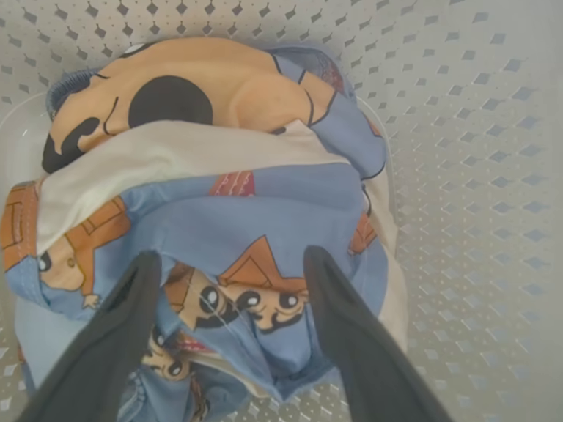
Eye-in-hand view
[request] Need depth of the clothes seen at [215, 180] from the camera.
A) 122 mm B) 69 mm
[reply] A
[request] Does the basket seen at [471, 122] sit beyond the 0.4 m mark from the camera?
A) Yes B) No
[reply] B
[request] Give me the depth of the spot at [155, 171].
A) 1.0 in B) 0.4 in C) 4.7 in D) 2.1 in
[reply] C
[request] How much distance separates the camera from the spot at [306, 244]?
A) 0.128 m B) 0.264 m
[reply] A
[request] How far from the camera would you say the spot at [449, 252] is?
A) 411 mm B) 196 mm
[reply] B
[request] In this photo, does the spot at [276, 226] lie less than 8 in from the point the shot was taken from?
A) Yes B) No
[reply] A
